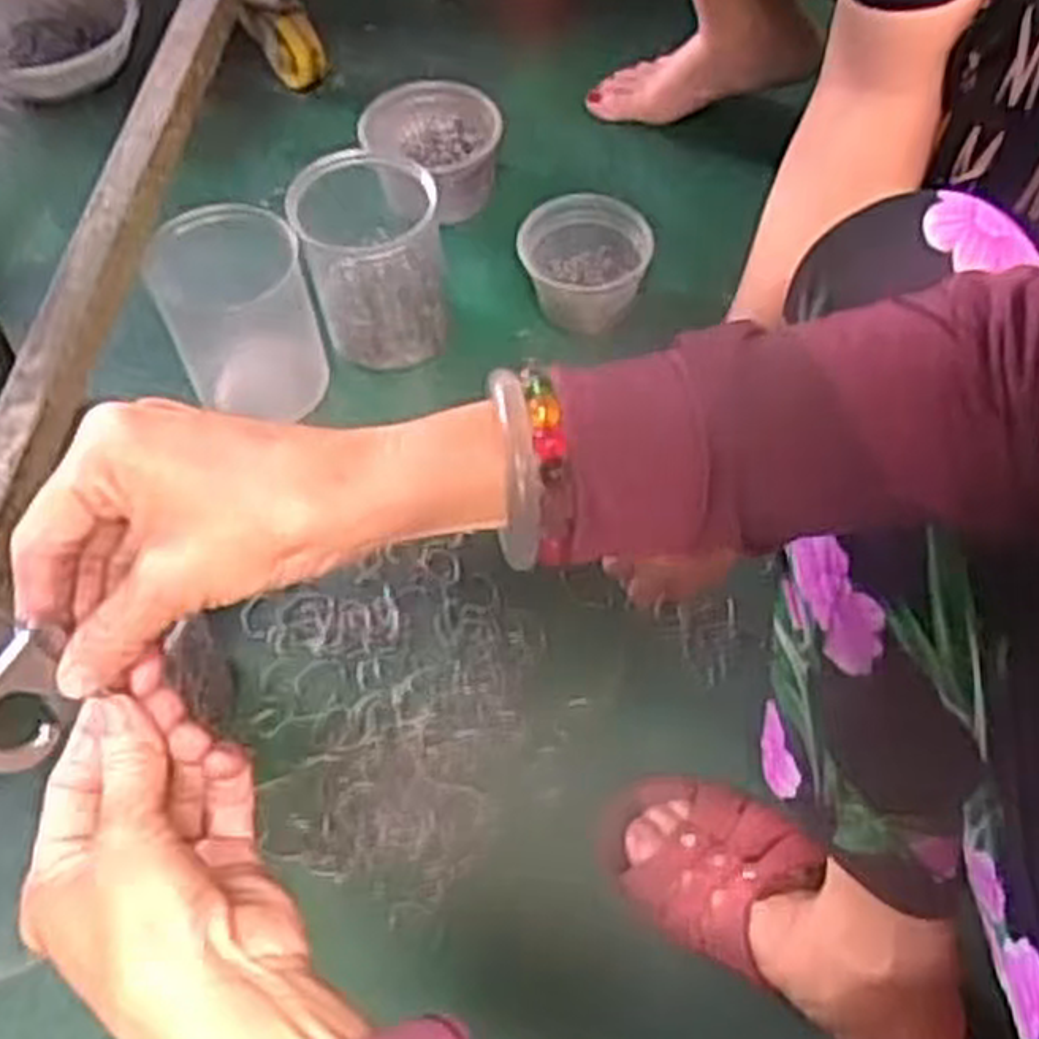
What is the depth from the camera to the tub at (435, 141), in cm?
106.4
